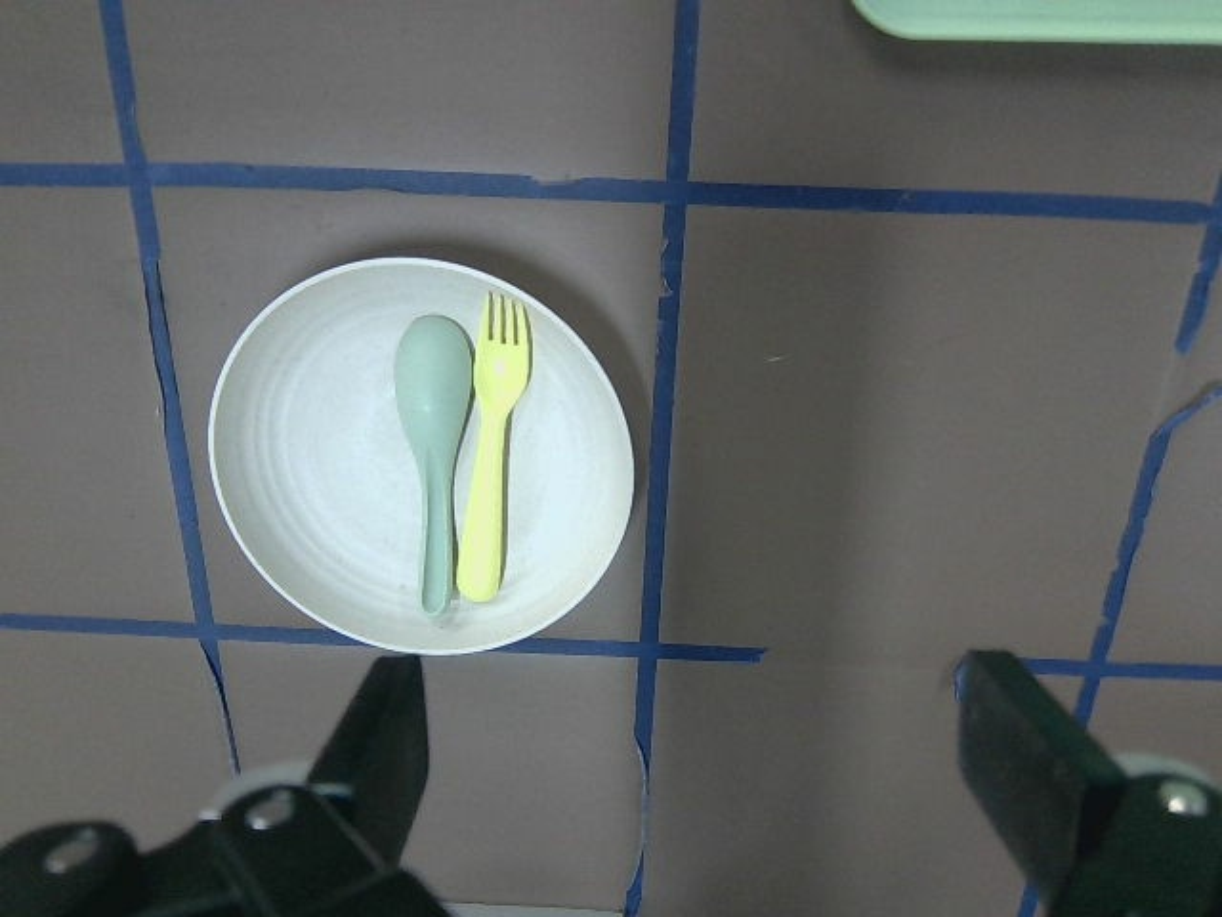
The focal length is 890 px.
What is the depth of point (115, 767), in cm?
51.8
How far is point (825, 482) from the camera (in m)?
0.442
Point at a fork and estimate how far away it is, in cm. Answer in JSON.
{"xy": [503, 344], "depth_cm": 41.1}
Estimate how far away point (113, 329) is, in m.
0.423
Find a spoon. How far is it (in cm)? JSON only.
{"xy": [434, 348], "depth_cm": 41.2}
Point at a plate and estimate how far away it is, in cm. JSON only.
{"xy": [316, 486], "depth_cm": 44.6}
